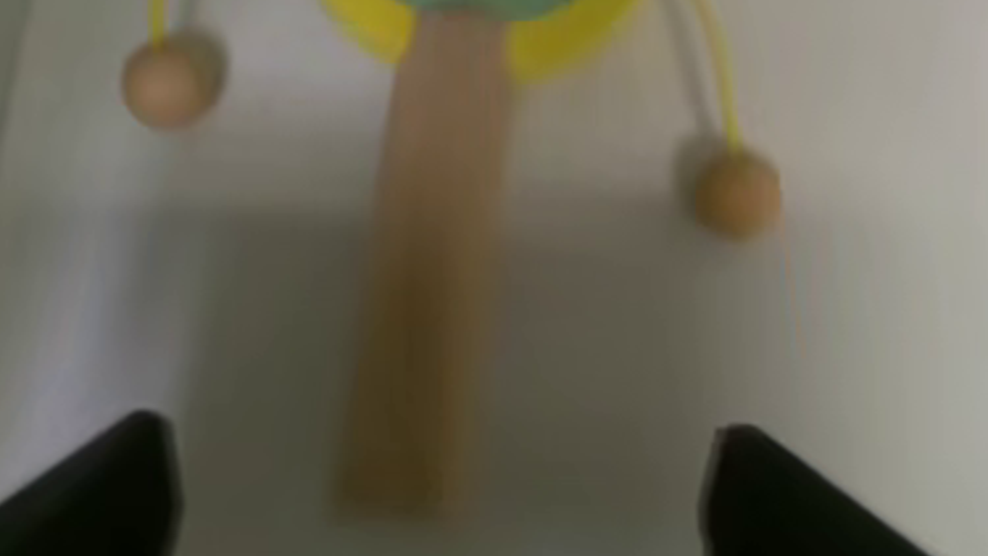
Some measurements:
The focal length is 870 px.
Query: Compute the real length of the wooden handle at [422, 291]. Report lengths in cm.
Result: roughly 6.6 cm
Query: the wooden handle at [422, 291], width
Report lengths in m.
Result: roughly 0.015 m
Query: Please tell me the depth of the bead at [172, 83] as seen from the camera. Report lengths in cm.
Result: roughly 11.6 cm
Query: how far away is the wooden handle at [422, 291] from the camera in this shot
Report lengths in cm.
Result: roughly 11.2 cm
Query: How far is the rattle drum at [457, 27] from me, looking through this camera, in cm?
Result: roughly 11.9 cm
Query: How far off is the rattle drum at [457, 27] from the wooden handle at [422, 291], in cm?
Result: roughly 3.6 cm
